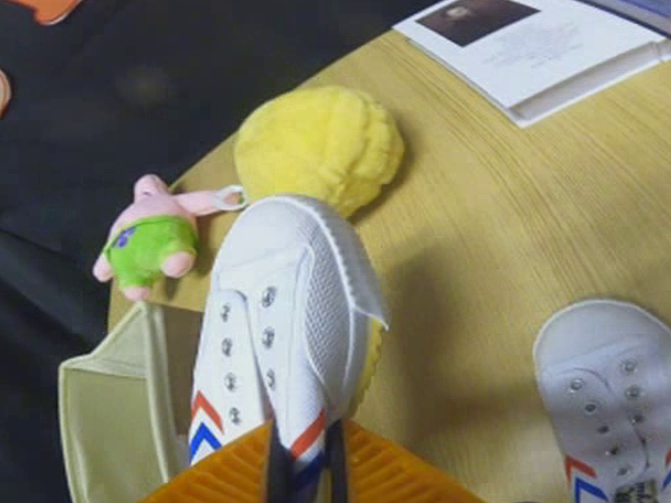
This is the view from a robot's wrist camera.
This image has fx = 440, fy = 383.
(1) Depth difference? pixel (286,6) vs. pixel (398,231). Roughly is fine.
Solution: 20cm.
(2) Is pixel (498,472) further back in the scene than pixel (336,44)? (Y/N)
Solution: N.
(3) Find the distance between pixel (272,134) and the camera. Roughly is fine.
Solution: 34cm.
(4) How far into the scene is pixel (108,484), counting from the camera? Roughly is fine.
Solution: 30cm.
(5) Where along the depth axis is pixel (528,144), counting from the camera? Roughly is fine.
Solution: 30cm.
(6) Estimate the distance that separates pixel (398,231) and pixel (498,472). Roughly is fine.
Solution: 22cm.
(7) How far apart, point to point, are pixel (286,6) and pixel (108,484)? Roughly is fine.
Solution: 72cm.
